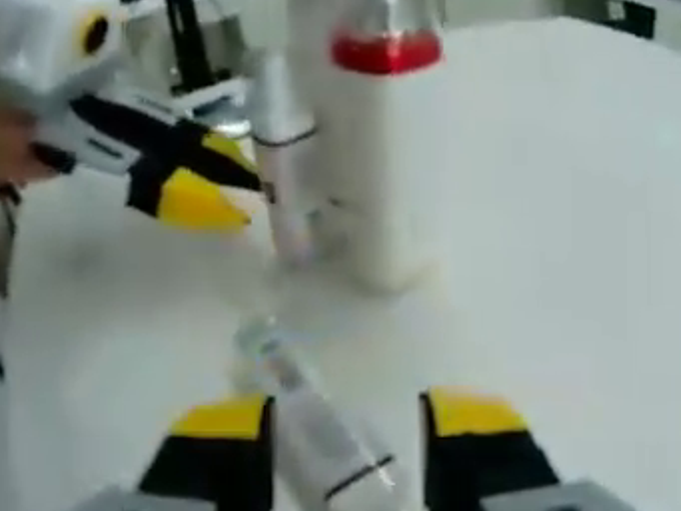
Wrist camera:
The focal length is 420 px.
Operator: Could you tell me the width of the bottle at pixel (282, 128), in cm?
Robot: 2.8 cm.
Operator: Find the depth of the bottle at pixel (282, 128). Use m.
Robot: 0.185 m.
